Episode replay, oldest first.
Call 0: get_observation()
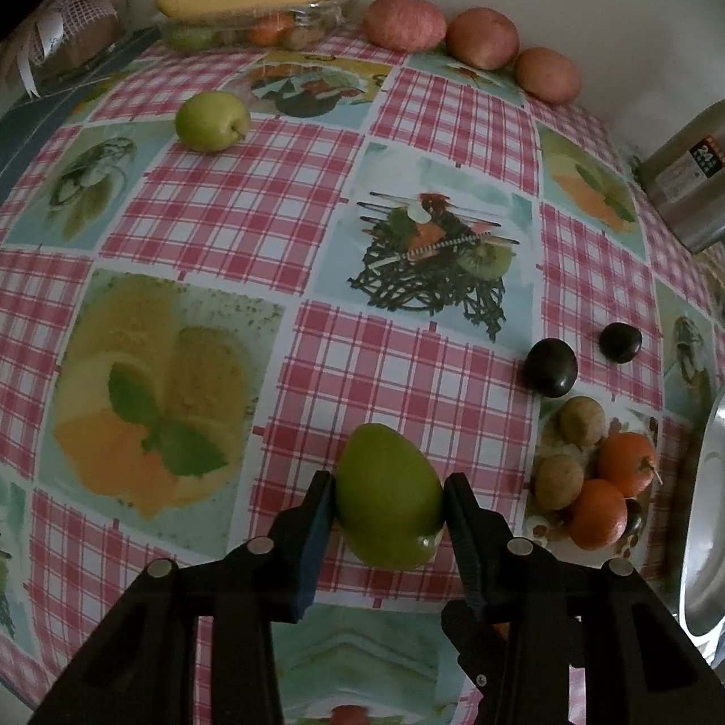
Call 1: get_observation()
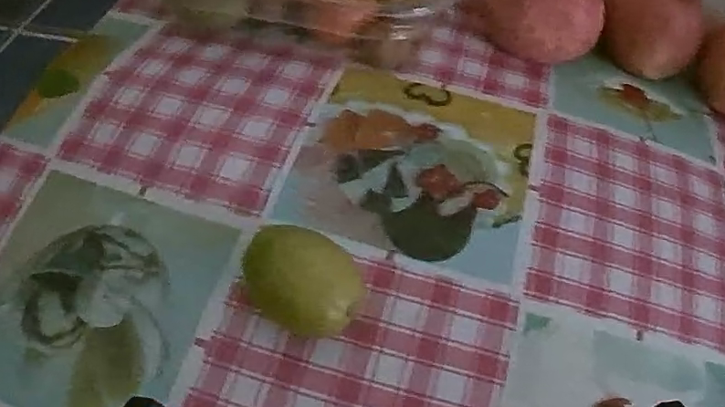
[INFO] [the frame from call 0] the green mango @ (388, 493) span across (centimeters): 3.6
